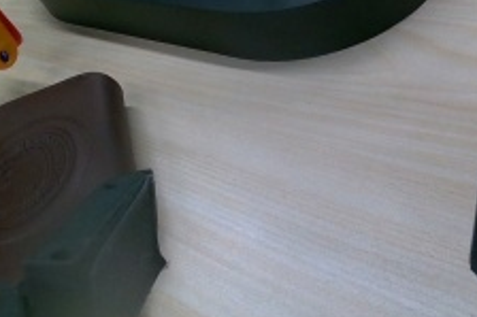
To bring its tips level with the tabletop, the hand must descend 0.052 m.
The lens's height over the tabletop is 0.145 m.
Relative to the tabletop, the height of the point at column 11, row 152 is 0.028 m.
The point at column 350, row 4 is 0.023 m above the tabletop.
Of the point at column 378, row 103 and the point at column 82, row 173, the point at column 82, row 173 is higher.
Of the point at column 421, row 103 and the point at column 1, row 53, the point at column 421, row 103 is lower.
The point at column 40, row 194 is 0.028 m above the tabletop.
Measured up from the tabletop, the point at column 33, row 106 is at 0.027 m.
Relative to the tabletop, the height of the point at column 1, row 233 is 0.028 m.
